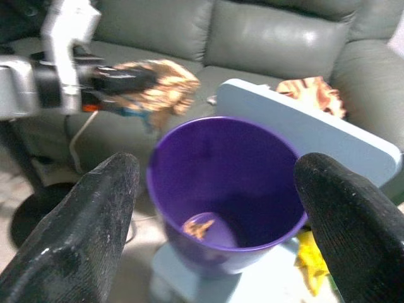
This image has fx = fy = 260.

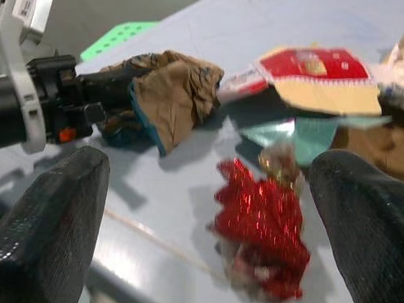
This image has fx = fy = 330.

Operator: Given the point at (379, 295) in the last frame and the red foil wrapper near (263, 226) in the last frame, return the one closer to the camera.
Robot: The point at (379, 295) in the last frame
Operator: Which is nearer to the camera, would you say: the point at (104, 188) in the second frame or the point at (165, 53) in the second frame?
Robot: The point at (104, 188) in the second frame
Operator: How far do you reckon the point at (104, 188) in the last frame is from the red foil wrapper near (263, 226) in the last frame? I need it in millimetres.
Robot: 86 mm
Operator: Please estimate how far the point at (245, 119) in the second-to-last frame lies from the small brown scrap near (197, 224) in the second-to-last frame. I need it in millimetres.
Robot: 293 mm
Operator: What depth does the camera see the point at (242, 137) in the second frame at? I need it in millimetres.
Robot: 263 mm
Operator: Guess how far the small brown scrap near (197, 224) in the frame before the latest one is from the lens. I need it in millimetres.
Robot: 645 mm
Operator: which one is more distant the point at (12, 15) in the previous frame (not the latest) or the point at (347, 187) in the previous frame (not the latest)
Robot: The point at (12, 15) in the previous frame (not the latest)
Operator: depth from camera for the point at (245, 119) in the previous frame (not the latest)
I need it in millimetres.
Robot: 553 mm
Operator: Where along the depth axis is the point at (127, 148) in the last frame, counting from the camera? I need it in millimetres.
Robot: 265 mm
